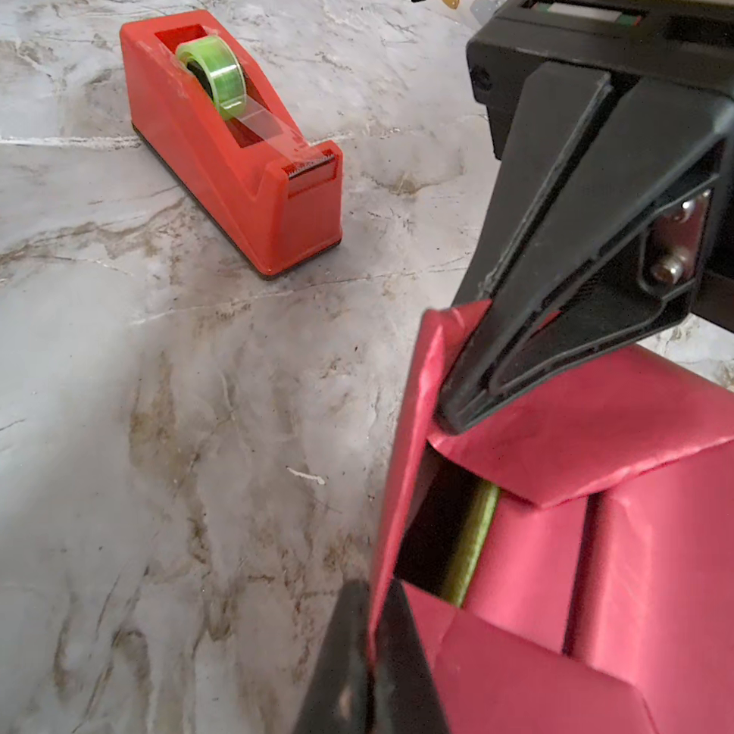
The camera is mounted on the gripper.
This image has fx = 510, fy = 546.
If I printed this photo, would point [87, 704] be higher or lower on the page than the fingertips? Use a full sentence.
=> In the photo, point [87, 704] appears lower than the fingertips.
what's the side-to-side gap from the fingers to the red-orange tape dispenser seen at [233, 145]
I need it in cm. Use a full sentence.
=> The TCP must translate sideways to align with the red-orange tape dispenser seen at [233, 145], by 7 centimeters to the left.
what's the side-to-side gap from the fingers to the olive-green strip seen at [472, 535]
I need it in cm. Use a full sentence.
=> The TCP must translate sideways to align with the olive-green strip seen at [472, 535], by 2 centimeters to the right.
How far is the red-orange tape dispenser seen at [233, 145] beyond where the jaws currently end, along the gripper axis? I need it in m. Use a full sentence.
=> Only counting the approach direction, the red-orange tape dispenser seen at [233, 145] is forward of the fingertip plane by 0.22 meters.
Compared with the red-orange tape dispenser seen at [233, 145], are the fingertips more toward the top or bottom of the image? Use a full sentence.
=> The fingertips are closer to the bottom edge than the red-orange tape dispenser seen at [233, 145].
